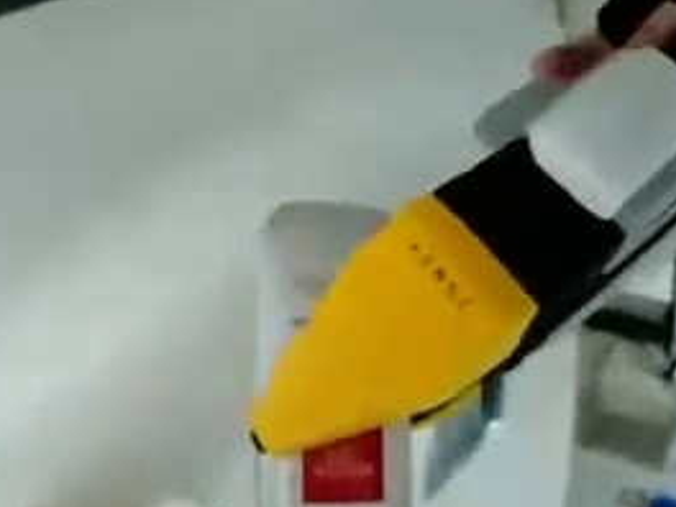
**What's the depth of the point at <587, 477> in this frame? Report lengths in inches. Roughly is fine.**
It's 101in away.

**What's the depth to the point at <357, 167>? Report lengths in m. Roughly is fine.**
It's roughly 0.28m from the lens.

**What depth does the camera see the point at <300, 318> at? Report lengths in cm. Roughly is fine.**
The depth is 9cm.

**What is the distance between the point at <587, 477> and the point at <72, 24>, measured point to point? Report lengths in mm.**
roughly 3101mm

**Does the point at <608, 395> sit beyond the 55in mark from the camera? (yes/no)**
Yes.

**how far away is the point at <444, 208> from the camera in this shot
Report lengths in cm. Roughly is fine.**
Close to 8cm.

